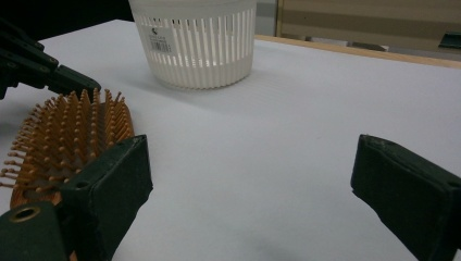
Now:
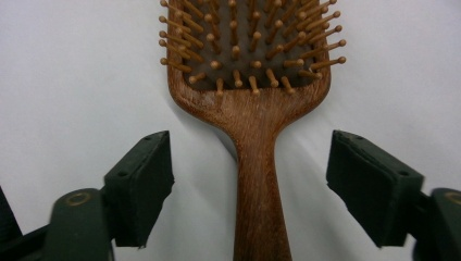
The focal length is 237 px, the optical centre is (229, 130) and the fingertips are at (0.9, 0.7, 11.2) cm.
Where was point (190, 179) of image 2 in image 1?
out of view
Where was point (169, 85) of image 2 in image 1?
[11, 201]
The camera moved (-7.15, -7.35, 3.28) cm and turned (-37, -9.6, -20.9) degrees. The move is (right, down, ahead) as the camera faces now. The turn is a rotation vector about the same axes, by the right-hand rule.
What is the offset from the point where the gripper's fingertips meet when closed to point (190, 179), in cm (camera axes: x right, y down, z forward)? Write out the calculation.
Same point in image 1: out of view, so can't triangulate
Depth by eye ≈ 11.8 cm
Right of the camera = (x - centre x) × depth / focal length = (190 - 229) × 11.8 / 237 = -1.9 cm
Down from the camera = (y - centre y) × depth / focal length = (179 - 130) × 11.8 / 237 = 2.4 cm
Offset = (right, down, depth) - fingertips = (-1.9, 2.4, 11.8) - (0.9, 0.7, 11.2) = (-2.8, 1.7, 0.6) cm
Would the fingertips close on that exact spot? no
